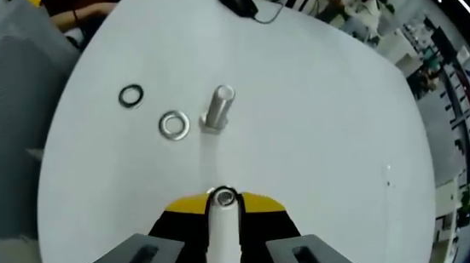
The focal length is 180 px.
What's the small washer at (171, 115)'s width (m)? 0.036 m
